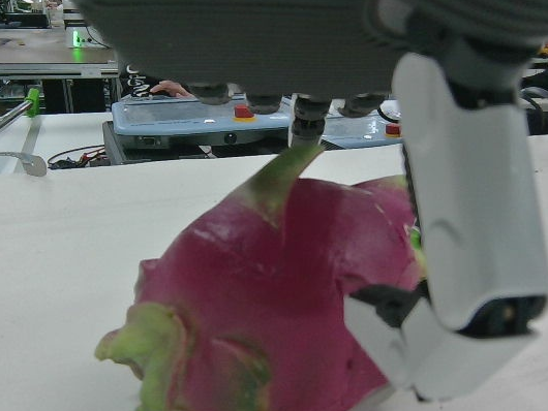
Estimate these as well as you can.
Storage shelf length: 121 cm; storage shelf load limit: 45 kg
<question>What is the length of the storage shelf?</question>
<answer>The storage shelf is 121 cm long.</answer>
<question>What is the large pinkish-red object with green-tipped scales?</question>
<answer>A dragon fruit</answer>
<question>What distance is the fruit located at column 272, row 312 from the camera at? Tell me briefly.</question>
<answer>About 15.3 cm.</answer>
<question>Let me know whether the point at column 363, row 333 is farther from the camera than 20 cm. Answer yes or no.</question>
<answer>no</answer>
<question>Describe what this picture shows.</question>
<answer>A robotic hand with white and black fingers reaches over a dragon fruit on a white table, with workshop equipment in the background.</answer>
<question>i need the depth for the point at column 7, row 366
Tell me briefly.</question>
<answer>23.6 cm from the camera.</answer>
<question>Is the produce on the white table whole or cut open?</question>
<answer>Whole</answer>
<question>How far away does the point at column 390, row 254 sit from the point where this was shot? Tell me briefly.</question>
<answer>It's about 17.7 cm away.</answer>
